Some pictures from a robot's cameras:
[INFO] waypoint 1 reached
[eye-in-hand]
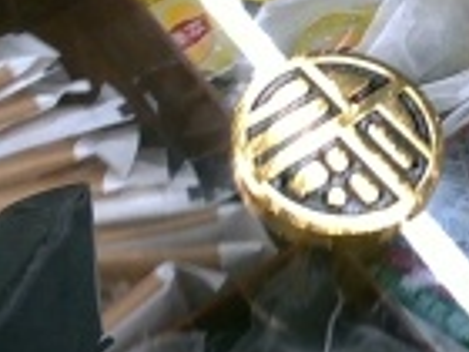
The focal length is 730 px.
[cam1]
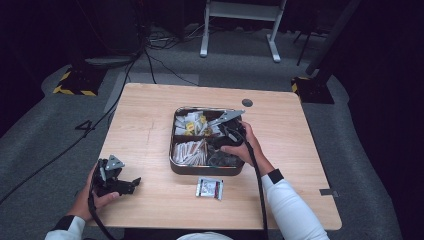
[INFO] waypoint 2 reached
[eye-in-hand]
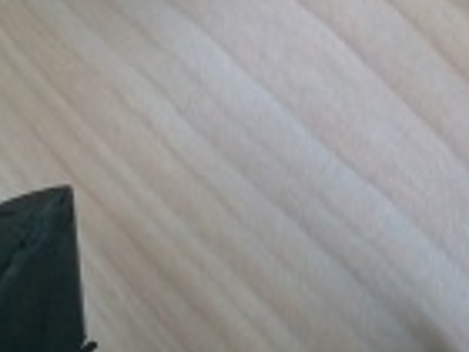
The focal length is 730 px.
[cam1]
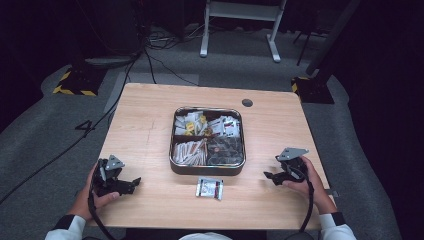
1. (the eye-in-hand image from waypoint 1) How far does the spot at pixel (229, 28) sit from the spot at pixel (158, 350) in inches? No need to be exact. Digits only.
3
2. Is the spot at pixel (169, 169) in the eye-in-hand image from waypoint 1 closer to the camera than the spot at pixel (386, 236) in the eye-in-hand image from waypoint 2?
No
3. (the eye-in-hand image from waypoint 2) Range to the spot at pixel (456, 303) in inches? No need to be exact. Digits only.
5
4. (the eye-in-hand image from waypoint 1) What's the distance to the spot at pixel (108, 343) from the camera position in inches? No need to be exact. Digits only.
5
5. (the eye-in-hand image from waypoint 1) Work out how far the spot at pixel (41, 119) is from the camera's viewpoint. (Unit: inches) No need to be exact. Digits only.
7
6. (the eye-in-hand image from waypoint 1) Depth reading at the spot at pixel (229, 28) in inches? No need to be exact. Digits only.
7
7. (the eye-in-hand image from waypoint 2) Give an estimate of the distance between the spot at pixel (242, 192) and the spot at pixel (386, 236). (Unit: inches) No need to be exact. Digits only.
1
